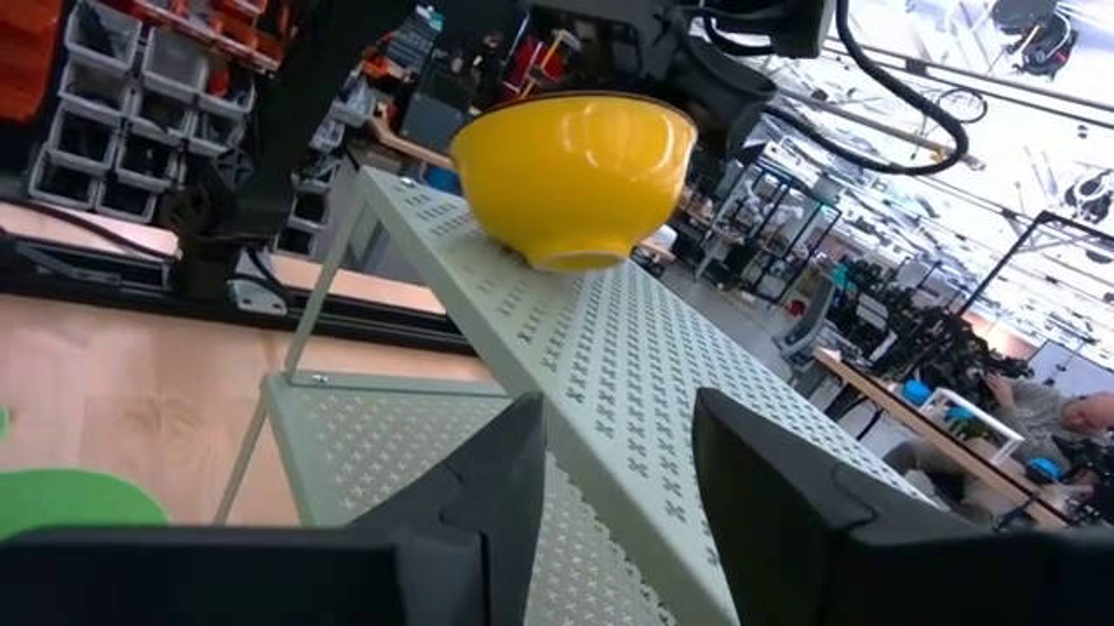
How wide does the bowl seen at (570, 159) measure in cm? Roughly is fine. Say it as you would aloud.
ten centimetres

